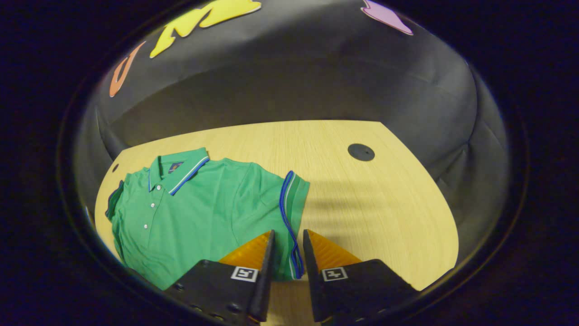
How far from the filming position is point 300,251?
133 millimetres

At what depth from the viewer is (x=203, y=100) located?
270 millimetres

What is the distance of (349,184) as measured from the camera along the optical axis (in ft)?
0.636

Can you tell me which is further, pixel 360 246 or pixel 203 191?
pixel 203 191

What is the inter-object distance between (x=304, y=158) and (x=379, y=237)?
179 mm

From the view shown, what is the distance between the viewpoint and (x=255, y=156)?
25.2 cm

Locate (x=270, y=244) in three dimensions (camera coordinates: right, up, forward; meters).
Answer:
(-0.017, -0.079, 0.111)

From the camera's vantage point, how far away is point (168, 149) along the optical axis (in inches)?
11.48

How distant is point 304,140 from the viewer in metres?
0.282

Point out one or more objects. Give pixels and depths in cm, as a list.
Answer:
- wooden table [371,203]: 16.6 cm
- green polo shirt [199,213]: 16.5 cm
- blue-striped sleeve cuff [291,199]: 18.3 cm

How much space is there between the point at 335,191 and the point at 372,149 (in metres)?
0.142

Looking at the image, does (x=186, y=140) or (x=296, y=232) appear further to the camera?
(x=186, y=140)

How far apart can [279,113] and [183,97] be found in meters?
0.260

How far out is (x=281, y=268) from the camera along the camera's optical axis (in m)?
0.116

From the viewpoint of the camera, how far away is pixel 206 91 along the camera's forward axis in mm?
252

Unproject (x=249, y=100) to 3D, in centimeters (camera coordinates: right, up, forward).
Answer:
(-9.5, 17.3, 29.2)

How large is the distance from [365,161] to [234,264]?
0.243 metres

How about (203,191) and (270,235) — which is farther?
(203,191)
